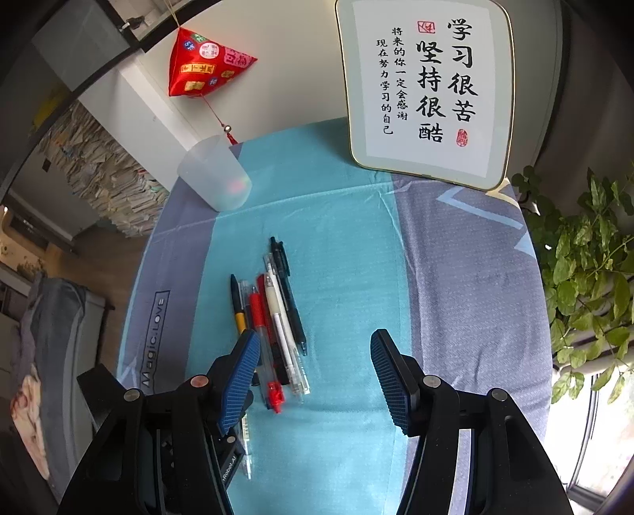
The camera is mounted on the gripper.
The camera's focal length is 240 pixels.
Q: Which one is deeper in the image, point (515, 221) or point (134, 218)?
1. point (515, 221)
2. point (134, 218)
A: 2
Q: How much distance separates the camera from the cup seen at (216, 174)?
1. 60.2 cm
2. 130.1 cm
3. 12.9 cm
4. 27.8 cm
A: 4
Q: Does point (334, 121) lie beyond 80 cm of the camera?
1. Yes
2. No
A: 2
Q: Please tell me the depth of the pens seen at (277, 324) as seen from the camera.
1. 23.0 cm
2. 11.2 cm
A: 1
